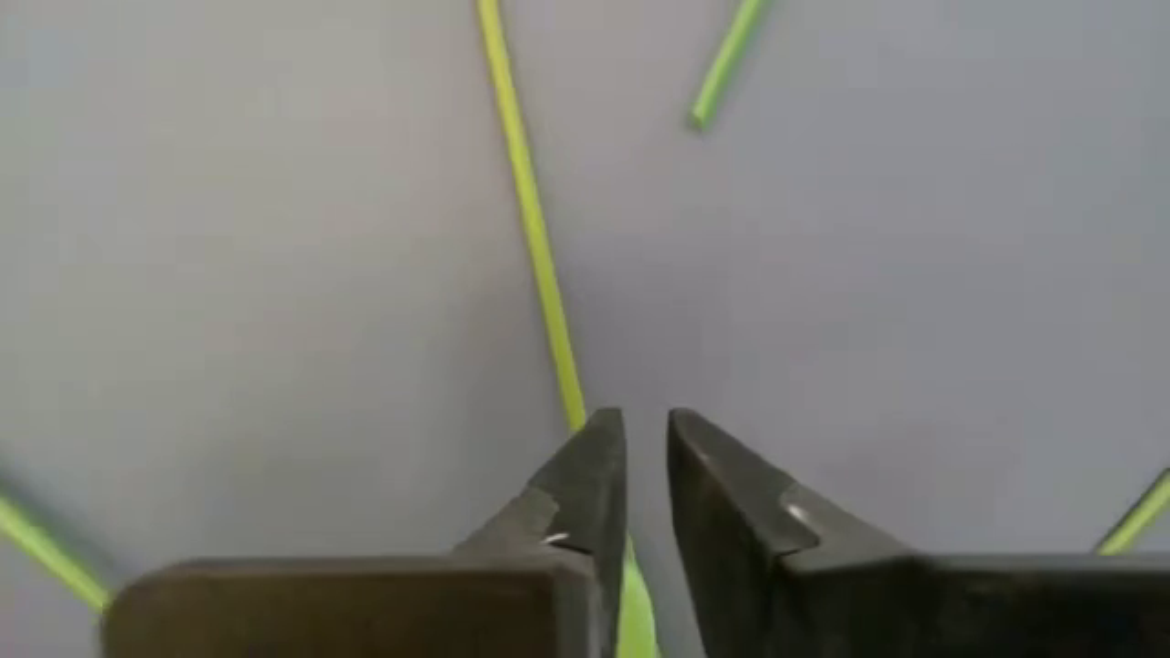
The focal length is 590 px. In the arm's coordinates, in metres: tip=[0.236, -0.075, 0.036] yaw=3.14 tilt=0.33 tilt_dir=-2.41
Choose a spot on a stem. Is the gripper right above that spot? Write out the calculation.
Stem: at (527, 220)
Where the gripper would land: (592, 391)
Error right in the image ~ -0.016 m
Error up in the image ~ 0.041 m
Image right, in the arm's axes = (cos(yaw), sin(yaw)) = (cos(3.14), sin(3.14)) = (-1.000, 0.002)
Image up, in the arm's axes = (-sin(yaw), cos(yaw)) = (-0.002, -1.000)
Move = error right * image right + error up * image up = -0.016 * (-1.000, 0.002) + 0.041 * (-0.002, -1.000) = (0.016, -0.041) m
Goal = tip + move = (0.236, -0.075) + (0.016, -0.041) = (0.252, -0.116) m
Distance to move = sqrt(0.016**2 + (-0.041)**2) = 0.044 m
Lined up (within 0.02 m)? 0.044 >= 0.02, so no
